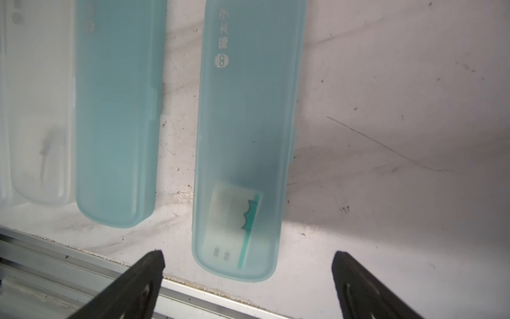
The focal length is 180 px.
To aim at the teal case at (252, 45), where should the TCP go, across and up or down, in cm? Right: 0.1 cm, up: 9.9 cm.
If the end effector travels 5.2 cm straight along where it's pointed, does it stop short of the teal case at (252, 45)? Write 1 for yes and 0 for no. 1
